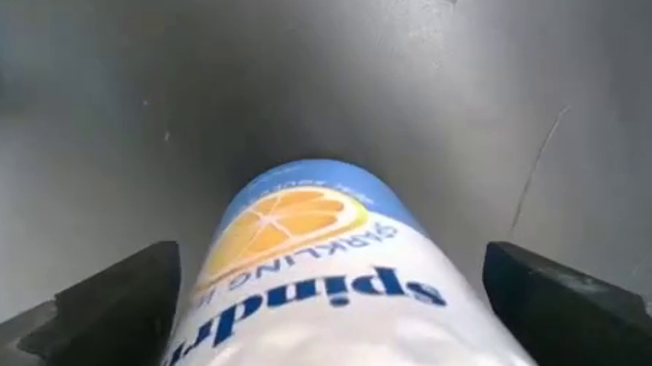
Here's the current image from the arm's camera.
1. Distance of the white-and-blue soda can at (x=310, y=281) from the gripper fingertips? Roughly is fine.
I estimate 0.04 m.
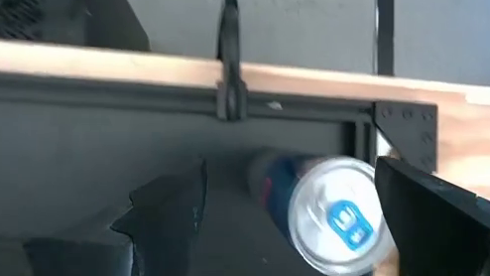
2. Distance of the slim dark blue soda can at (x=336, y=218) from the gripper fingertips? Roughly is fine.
I estimate 0.05 m.
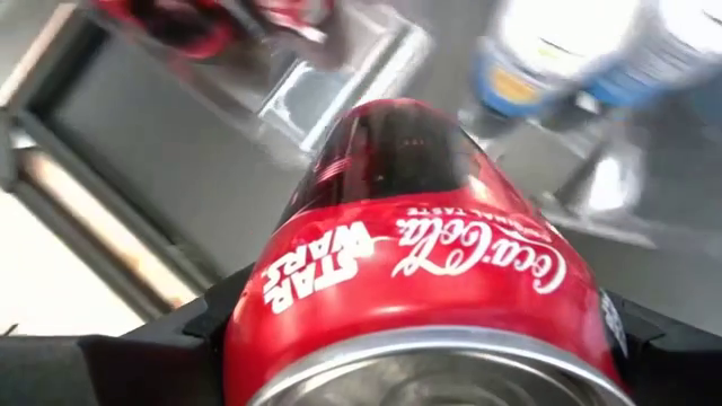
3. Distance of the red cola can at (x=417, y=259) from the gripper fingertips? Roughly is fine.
I estimate 0.05 m.
